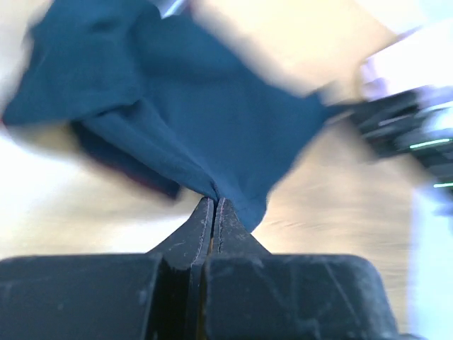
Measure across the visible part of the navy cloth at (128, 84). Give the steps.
Real size ≈ 35.3 cm
Opposite edges: (34, 43), (295, 157)
Size in pixels = √((295 − 34)² + (157 − 43)²) = 285 px
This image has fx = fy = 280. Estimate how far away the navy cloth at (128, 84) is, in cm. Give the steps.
Distance = focal length × real size / size in pixels = 280 × 35.3 / 285 = 34.7 cm
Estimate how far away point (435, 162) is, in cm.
34.9
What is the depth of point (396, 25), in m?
0.639
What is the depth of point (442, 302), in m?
0.619
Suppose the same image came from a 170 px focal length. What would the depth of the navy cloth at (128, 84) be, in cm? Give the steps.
Distance = focal length × real size / size in pixels = 170 × 35.3 / 285 = 21.1 cm
